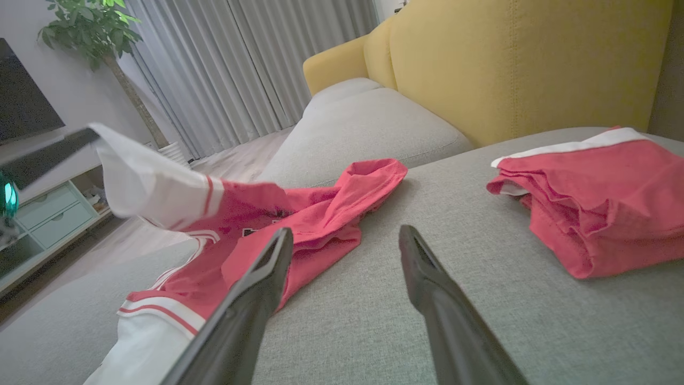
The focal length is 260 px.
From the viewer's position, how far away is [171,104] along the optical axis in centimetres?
335.2

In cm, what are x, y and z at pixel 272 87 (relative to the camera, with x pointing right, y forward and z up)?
(-88.5, 331.3, 159.4)

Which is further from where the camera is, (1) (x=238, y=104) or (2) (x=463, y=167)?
(1) (x=238, y=104)

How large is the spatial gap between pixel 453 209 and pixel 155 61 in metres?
4.148

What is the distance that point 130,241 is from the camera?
169.1 centimetres

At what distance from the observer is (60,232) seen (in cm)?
167.0

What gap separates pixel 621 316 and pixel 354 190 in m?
0.222

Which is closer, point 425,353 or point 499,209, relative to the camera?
point 425,353

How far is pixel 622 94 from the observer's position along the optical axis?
1.494 feet

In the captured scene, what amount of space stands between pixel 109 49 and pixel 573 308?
147.96 inches

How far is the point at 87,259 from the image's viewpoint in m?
1.691

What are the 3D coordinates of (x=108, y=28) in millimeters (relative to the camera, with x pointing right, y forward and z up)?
(-2156, 2297, 1715)

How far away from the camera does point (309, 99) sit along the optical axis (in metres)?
3.393

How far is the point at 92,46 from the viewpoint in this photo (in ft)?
7.547

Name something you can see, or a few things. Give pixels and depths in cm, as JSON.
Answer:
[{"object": "garment", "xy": [320, 208], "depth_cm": 28.3}]

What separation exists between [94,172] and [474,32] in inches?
115.11

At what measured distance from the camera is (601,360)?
0.131m

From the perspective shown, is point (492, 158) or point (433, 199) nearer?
point (433, 199)
